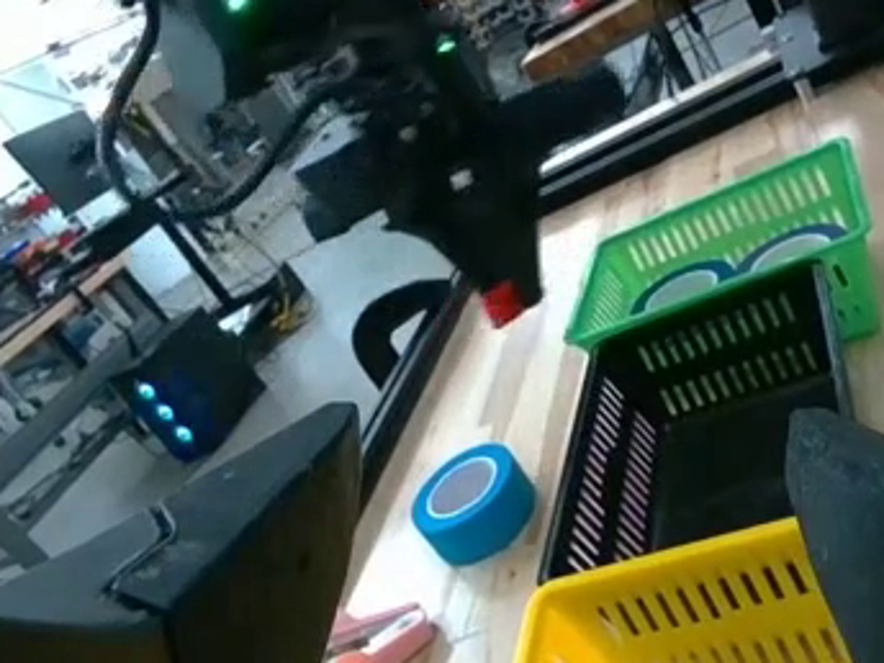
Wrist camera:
Q1. The green basket at (800,194) remains still. In the picture, must the blue tape roll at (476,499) travel down or up to get to it?
A1. Up.

Q2. Do the gripper's fingertips sit within 0.2 metres of the black basket at (697,384), measured in a straight line?
A2. No.

Q3. Can you say whether moving the gripper left would take it away from the green basket at (800,194)?
A3. Yes.

Q4. Which way must the green basket at (800,194) move to reach the blue tape roll, left or right?
A4. Left.

Q5. Would the gripper's fingertips pass the blue tape roll on a forward move of 0.4 metres?
A5. Yes.

